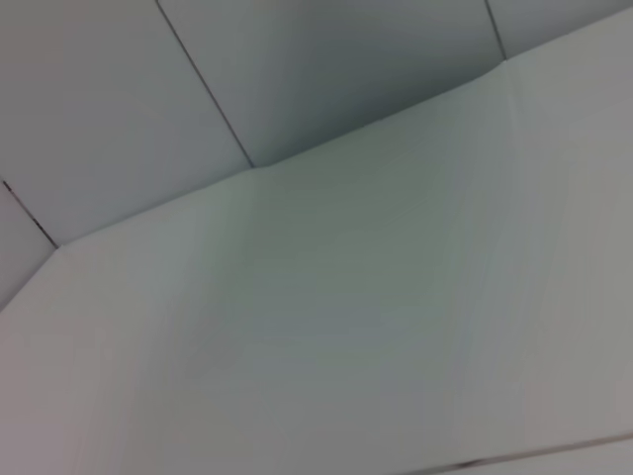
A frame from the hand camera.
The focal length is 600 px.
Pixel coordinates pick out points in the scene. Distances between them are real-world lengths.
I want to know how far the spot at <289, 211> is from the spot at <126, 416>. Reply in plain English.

Roughly 30.5 cm.

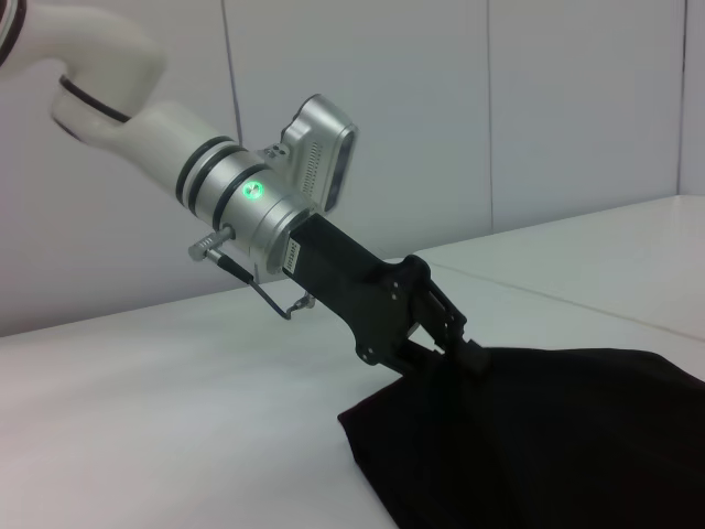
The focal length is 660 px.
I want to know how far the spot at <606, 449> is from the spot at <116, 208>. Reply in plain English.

Roughly 60.6 cm.

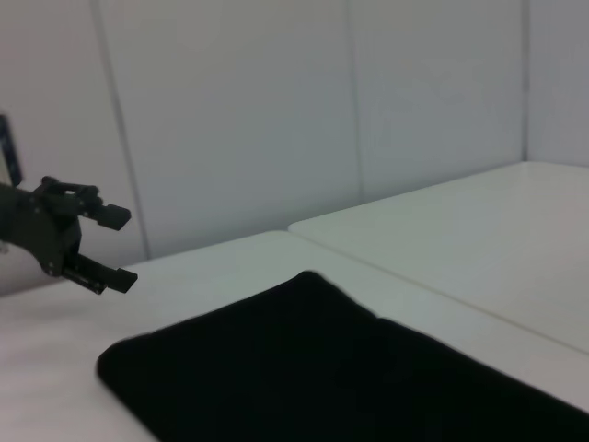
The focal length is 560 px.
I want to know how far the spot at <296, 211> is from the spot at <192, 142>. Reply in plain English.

Roughly 21.6 cm.

